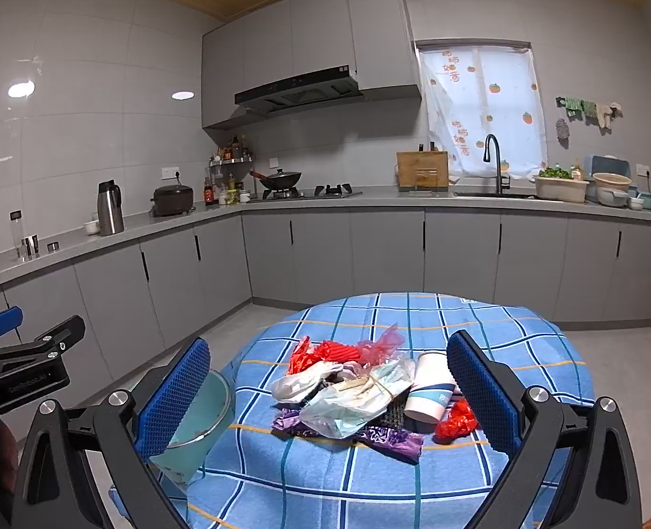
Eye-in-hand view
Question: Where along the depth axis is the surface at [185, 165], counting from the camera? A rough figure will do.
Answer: 211cm or so.

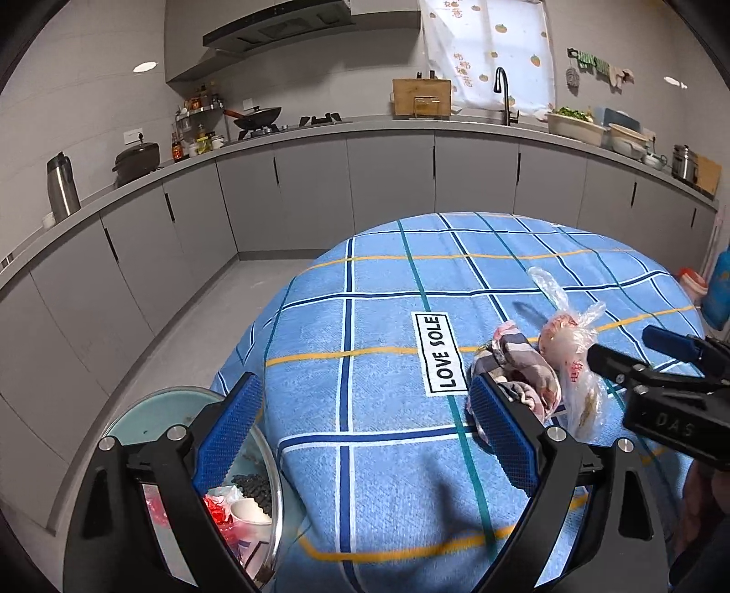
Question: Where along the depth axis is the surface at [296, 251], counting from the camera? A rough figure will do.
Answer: 166cm or so.

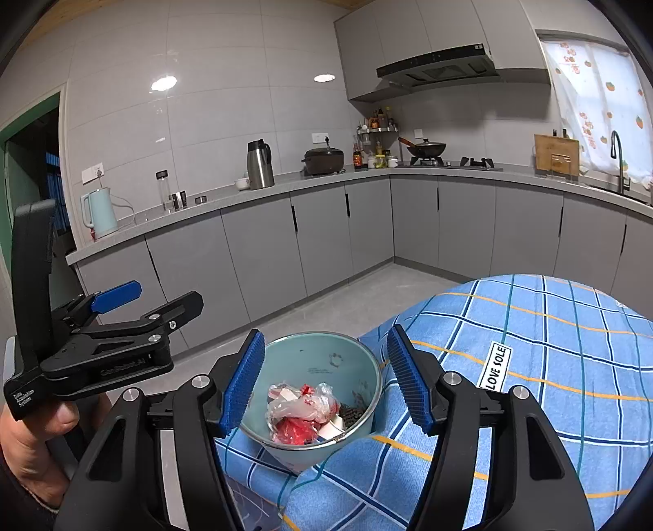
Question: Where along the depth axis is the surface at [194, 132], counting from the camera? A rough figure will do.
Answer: 136cm or so.

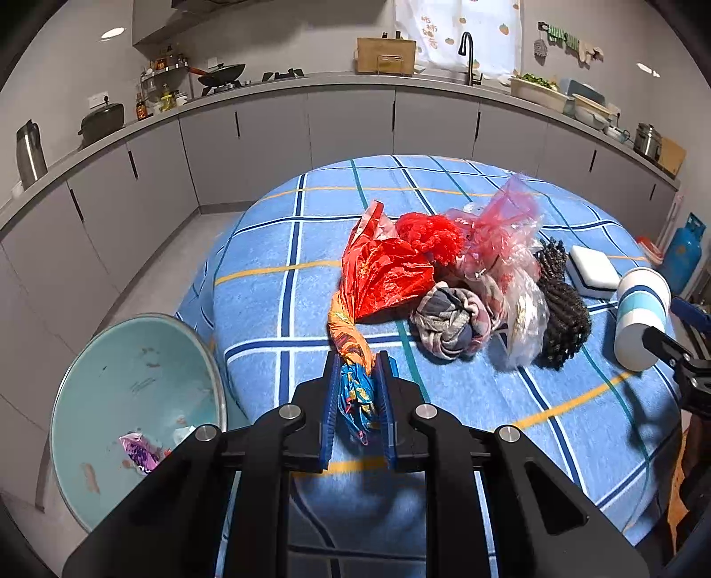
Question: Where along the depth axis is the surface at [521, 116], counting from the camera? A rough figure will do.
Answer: 101cm or so.

